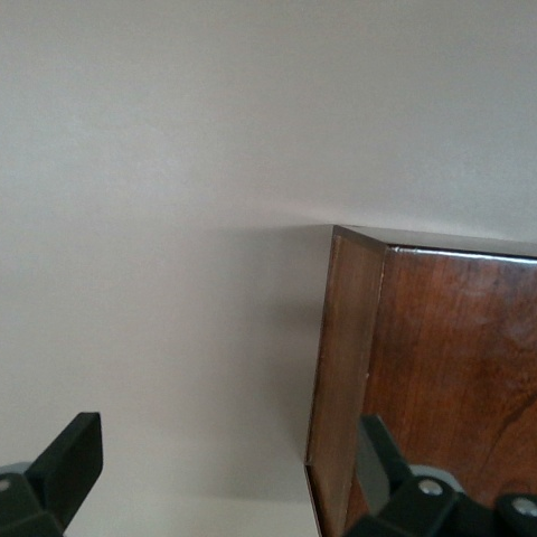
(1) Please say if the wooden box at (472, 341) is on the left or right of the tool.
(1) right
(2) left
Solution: 1
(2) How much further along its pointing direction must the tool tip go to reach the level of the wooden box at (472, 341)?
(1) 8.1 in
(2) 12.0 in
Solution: 1
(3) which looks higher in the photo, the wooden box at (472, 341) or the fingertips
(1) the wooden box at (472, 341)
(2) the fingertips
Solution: 1
